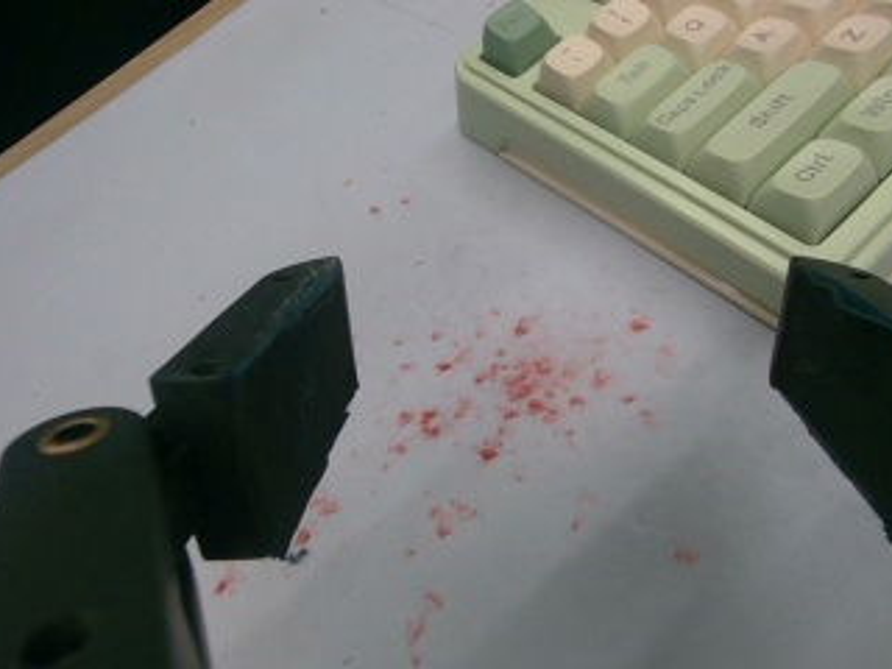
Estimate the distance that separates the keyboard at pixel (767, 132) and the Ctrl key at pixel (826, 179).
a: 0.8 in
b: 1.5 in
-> a
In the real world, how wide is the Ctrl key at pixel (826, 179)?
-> 0.6 in.
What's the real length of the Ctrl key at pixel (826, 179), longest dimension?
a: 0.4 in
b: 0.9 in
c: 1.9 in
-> b
